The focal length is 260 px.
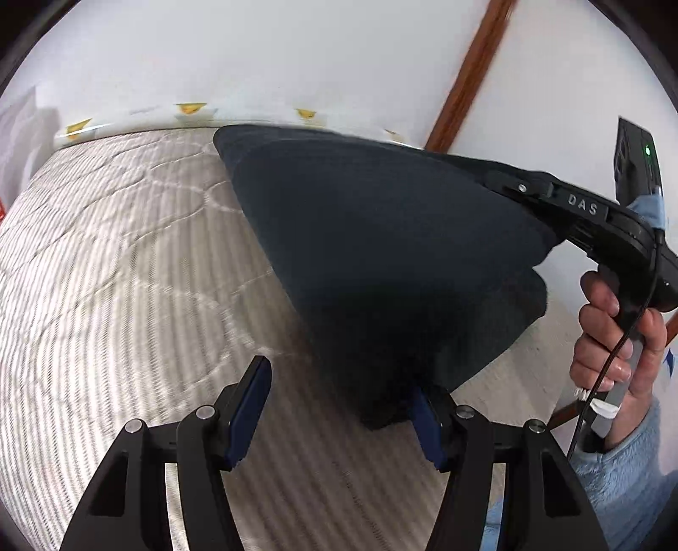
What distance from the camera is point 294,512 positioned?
98 mm

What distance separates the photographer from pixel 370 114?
566 millimetres

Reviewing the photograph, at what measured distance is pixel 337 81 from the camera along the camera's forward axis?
464 millimetres

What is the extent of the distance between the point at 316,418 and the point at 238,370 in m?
0.05

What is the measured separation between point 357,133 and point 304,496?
0.66 m

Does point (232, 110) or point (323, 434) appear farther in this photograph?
point (232, 110)

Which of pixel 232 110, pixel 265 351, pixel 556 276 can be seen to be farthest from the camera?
pixel 556 276

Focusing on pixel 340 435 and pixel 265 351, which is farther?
pixel 265 351

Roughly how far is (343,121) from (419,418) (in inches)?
24.83

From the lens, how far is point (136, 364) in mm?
117

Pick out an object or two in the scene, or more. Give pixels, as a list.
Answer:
- grey-and-white striped quilted mattress [106,276]
- black knitted sweater [382,263]

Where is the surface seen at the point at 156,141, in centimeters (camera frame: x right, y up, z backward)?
(-28.9, 24.6, -30.0)

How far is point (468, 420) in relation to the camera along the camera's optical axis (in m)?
0.07

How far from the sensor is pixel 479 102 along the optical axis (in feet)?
1.82

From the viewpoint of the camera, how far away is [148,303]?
0.14 meters

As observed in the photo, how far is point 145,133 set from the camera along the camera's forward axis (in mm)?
312

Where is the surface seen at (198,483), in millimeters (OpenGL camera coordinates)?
(-32, -45, -43)

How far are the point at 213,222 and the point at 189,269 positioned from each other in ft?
0.20
